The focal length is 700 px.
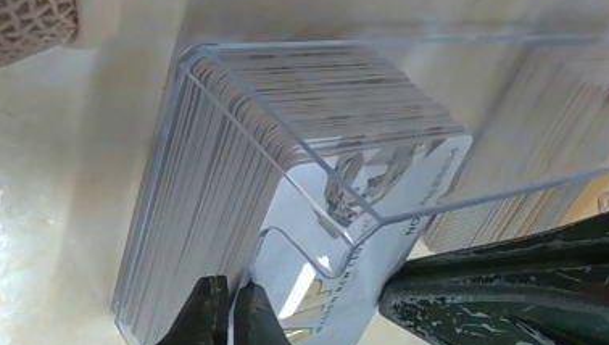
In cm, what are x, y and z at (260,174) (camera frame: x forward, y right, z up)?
(13.8, -0.9, -0.1)

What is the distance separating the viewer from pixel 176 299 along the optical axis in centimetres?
16.7

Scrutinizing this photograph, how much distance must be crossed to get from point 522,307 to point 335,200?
0.177ft

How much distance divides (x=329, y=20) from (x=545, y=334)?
0.090m

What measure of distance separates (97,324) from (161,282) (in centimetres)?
3.7

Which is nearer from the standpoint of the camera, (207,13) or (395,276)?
(207,13)

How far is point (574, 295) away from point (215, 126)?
8.3 centimetres

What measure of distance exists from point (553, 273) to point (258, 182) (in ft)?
0.229

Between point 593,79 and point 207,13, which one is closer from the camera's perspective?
point 207,13

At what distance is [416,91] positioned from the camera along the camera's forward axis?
0.170 meters

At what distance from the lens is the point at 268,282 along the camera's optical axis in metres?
0.149

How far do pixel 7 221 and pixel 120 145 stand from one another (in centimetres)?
3.1

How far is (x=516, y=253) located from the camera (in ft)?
0.554

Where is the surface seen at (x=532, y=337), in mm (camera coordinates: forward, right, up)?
(167, 53, -39)

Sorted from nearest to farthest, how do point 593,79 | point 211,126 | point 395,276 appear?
1. point 211,126
2. point 395,276
3. point 593,79

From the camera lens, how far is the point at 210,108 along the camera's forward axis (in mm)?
147

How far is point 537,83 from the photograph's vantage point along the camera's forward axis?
0.240 meters

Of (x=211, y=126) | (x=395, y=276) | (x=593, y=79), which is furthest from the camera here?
(x=593, y=79)

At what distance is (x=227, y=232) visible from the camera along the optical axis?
147mm

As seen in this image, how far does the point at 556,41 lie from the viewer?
9.77 inches

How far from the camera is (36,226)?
15.6 centimetres

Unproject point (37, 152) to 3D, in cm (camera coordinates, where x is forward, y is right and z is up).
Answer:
(14.3, -5.7, 0.4)
